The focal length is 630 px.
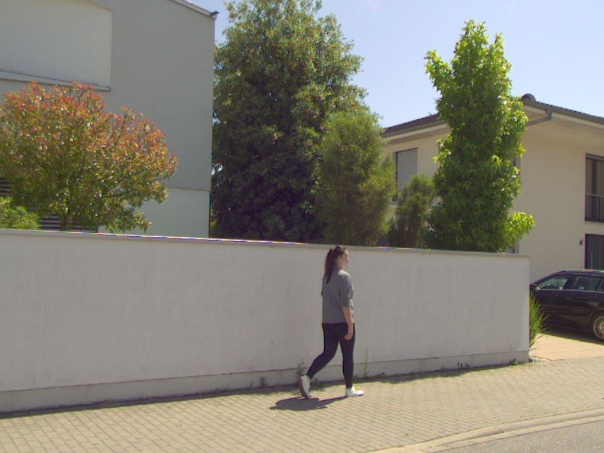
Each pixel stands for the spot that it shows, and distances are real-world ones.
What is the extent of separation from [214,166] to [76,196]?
6.16 meters

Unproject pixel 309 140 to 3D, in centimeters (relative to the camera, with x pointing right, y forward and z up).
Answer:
(13, 1260, 164)

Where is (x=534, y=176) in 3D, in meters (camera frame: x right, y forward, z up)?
(7.51, 21.06, 1.55)

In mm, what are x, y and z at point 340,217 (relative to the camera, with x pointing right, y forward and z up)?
(556, 9326, 126)

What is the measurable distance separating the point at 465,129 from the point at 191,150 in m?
4.96

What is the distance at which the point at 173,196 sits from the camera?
11.7 meters

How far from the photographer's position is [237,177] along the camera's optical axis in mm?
12249

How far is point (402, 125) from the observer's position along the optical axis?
21.1 meters

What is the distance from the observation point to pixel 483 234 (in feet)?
35.2

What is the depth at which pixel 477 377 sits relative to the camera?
877cm

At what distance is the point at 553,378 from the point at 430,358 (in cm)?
170

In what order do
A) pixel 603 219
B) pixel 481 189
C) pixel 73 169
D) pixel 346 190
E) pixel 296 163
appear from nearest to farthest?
pixel 73 169, pixel 346 190, pixel 481 189, pixel 296 163, pixel 603 219

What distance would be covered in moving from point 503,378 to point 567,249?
1471 cm

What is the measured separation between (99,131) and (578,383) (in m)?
7.41

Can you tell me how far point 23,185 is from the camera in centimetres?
762

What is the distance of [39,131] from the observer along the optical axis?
28.3ft

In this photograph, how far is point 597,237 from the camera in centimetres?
2363

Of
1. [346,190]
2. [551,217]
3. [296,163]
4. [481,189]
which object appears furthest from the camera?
[551,217]

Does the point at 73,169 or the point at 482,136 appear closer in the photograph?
the point at 73,169

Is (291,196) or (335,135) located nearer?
(335,135)

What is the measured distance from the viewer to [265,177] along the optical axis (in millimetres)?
12099

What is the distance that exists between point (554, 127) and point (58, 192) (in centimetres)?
1648

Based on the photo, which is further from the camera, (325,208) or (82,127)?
(325,208)
